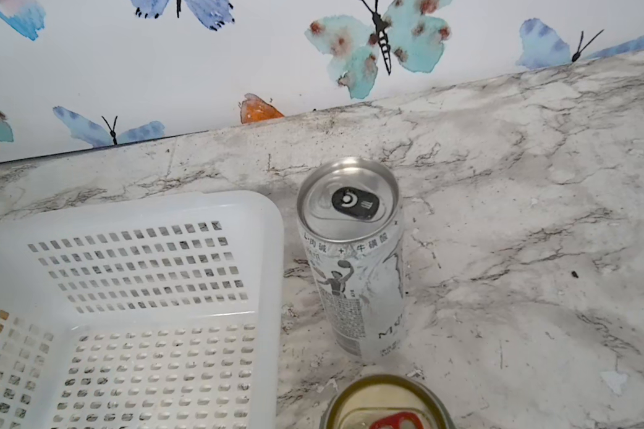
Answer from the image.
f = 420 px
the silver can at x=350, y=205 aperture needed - 48 millimetres
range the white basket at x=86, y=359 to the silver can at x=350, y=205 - 281 millimetres
